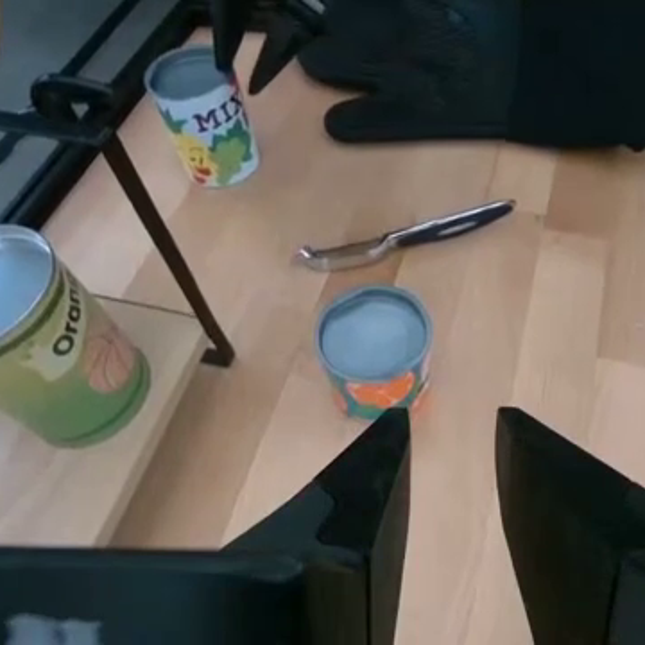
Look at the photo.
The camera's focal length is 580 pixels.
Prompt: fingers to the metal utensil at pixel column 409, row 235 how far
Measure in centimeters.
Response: about 31.6 cm

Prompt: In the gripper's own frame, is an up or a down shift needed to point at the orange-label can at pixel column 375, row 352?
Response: down

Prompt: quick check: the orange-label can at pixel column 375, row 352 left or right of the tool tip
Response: left

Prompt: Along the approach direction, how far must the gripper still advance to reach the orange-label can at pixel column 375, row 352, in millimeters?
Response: about 199 mm

